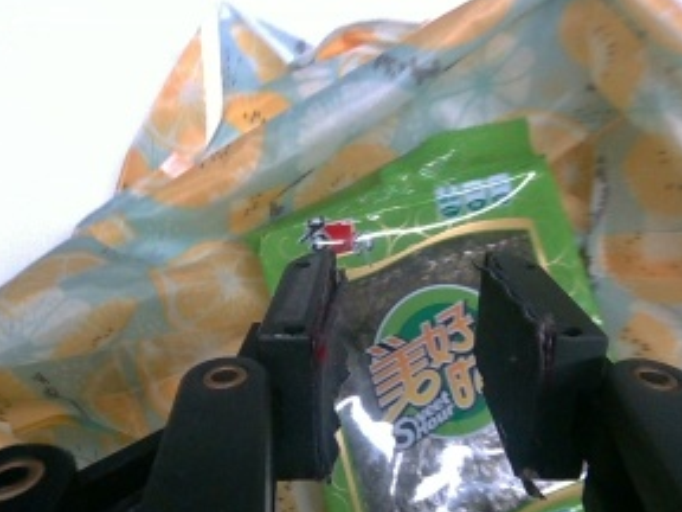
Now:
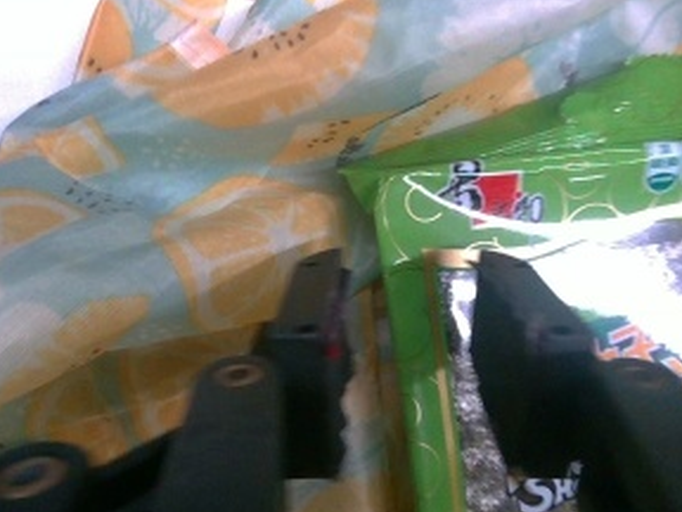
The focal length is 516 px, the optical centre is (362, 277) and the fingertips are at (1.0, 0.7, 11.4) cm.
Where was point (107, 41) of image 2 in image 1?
[134, 173]
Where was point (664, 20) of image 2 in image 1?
[469, 111]
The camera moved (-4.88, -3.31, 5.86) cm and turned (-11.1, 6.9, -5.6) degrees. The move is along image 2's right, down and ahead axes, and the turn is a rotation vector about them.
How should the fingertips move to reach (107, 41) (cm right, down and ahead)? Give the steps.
Same point in image 1: (134, 173)
Lens distortion: small
Without the rotation = (134, 173) rotated by (11.1, -6.9, 5.6) degrees = (54, 24)
Shift in x = 54 - 107 = -53 px
Pixels from centre = 54 - 362 = -308 px
Depth = (focal length * move right - pixels from centre * move ahead) / shift = (516 * (-4.88) - (-308) * 5.86) / (-53) = (-2518.08 - (-1804.88)) / (-53) = -713.2 / (-53) = 13.5 cm
Right of the camera = (x - centre x) * depth / focal length = (107 - 362) * 13.5 / 516 = -6.7 cm
Down from the camera = (y - centre y) * depth / focal length = (41 - 277) * 13.5 / 516 = -6.2 cm
Offset = (right, down, depth) - fingertips = (-6.7, -6.2, 13.5) - (1.0, 0.7, 11.4) = (-7.7, -6.9, 2.1) cm
Between the fingers? no
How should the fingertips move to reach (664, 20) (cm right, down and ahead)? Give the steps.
Same point in image 1: (469, 111)
Lens distortion: small
Without the rotation = (469, 111) rotated by (11.1, -6.9, 5.6) degrees = (433, 6)
Shift in x = 433 - 664 = -231 px
Pixels from centre = 433 - 362 = 71 px
Depth = (focal length * move right - pixels from centre * move ahead) / shift = (516 * (-4.88) - 71 * 5.86) / (-231) = (-2518.08 - 416.06) / (-231) = -2934.14 / (-231) = 12.7 cm
Right of the camera = (x - centre x) * depth / focal length = (664 - 362) * 12.7 / 516 = 7.4 cm
Down from the camera = (y - centre y) * depth / focal length = (20 - 277) * 12.7 / 516 = -6.3 cm
Offset = (right, down, depth) - fingertips = (7.4, -6.3, 12.7) - (1.0, 0.7, 11.4) = (6.4, -7.0, 1.3) cm
Between the fingers? no
